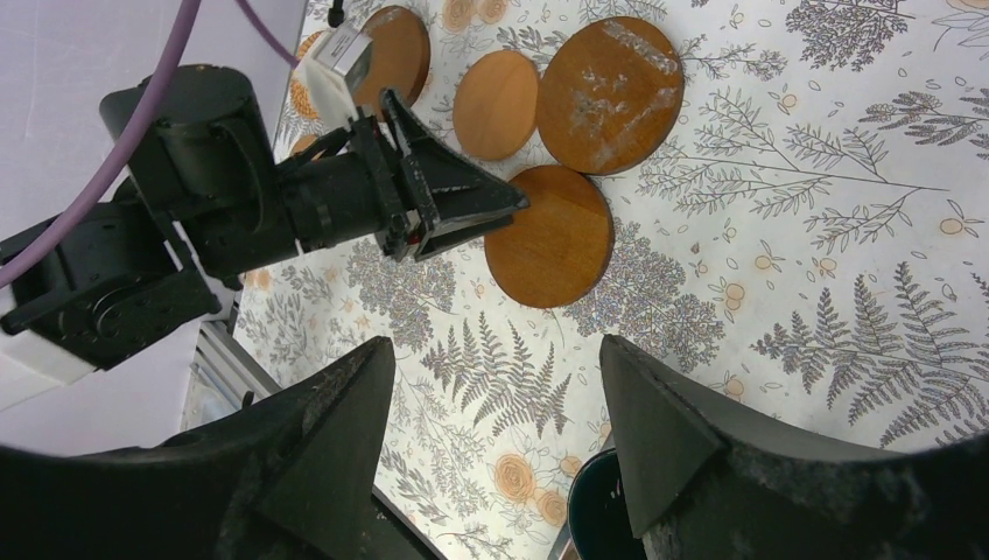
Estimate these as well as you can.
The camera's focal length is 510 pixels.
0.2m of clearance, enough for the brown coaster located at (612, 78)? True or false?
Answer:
true
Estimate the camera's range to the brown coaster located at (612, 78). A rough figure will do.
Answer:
35cm
